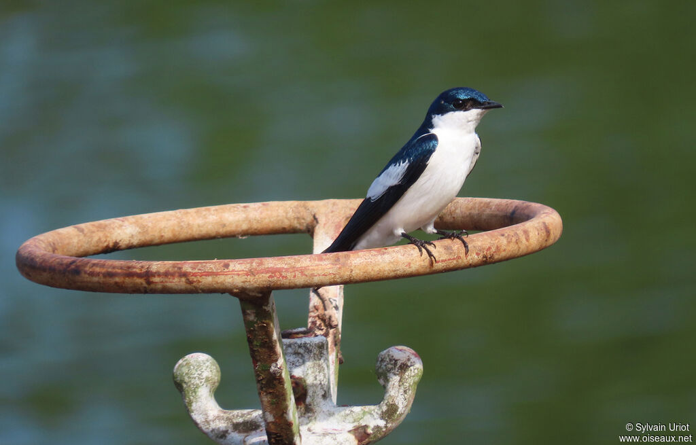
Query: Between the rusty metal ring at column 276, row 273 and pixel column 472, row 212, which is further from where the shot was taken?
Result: Pixel column 472, row 212.
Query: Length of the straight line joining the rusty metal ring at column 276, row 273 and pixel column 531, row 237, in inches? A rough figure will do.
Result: 5 inches.
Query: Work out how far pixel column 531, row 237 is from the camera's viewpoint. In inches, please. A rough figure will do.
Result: 23 inches.
